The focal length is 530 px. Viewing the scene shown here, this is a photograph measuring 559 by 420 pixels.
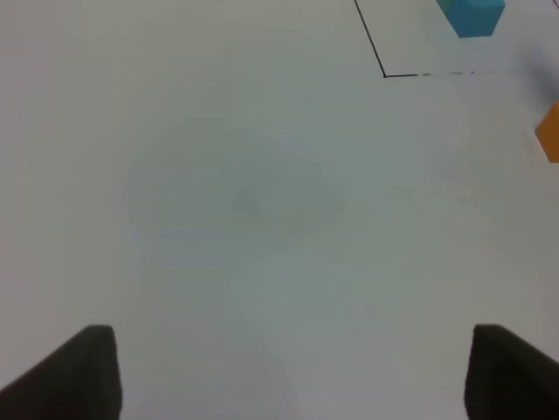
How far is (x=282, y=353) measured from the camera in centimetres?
34.1

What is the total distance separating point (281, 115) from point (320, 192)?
0.10m

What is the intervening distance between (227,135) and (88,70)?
0.16 metres

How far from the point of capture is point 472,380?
119mm

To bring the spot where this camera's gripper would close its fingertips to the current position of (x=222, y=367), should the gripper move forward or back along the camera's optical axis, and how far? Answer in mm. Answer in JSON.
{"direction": "forward", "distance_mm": 209}

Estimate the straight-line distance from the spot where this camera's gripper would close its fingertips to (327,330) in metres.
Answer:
0.24

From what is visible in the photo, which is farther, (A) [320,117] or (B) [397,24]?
(B) [397,24]

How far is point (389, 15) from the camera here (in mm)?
609

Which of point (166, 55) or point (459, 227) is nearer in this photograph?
point (459, 227)

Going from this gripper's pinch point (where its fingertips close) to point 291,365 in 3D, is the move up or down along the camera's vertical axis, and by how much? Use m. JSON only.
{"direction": "down", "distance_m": 0.066}

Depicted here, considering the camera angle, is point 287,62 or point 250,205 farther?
point 287,62

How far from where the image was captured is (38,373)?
0.312 ft

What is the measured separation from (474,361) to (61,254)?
0.33m

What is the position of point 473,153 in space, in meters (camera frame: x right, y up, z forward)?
(0.169, 0.053, 0.475)

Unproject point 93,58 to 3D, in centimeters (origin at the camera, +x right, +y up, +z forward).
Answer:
(-18.4, 15.0, 51.8)

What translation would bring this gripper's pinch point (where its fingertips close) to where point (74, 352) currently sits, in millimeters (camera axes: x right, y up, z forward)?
(-44, 3, -21)

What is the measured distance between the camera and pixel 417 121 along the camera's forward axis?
1.631 ft

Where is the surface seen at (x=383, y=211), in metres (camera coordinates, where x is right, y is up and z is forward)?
(0.080, 0.002, 0.423)

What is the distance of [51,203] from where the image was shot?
404 mm

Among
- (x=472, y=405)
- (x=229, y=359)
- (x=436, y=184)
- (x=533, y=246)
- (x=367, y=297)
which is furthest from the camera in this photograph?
(x=436, y=184)

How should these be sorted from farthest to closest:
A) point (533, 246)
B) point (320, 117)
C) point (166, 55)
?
point (166, 55) > point (320, 117) > point (533, 246)

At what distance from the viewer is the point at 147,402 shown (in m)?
0.32

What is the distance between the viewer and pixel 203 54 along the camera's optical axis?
537 mm

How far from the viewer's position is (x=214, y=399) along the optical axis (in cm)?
32.0

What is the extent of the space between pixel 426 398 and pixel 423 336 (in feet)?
0.14

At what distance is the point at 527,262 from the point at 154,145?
31.2 cm

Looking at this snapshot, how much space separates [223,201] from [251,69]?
0.570 ft
